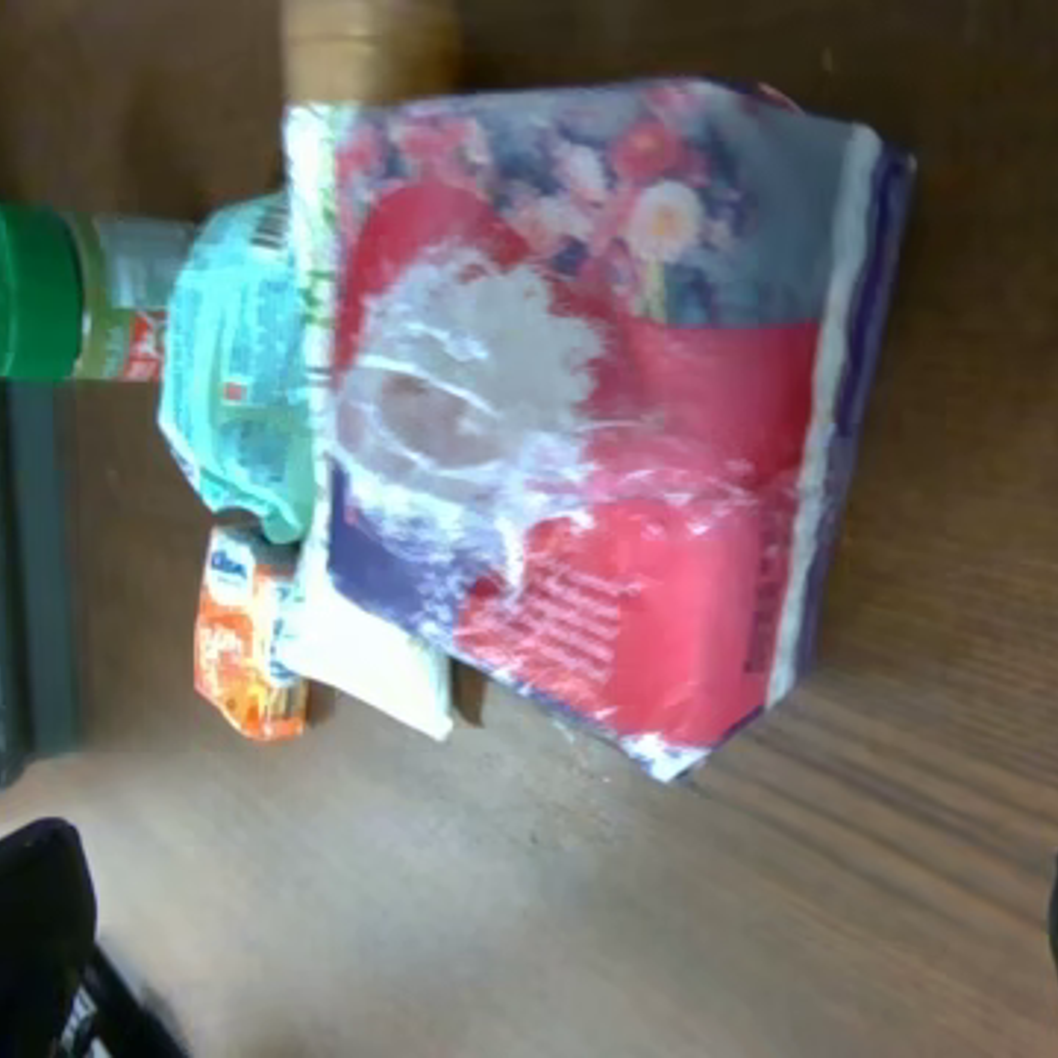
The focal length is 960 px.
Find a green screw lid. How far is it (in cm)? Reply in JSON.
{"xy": [24, 268], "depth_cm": 34.4}
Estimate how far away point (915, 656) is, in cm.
19.3
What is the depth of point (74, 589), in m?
0.602
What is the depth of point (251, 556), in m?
0.358
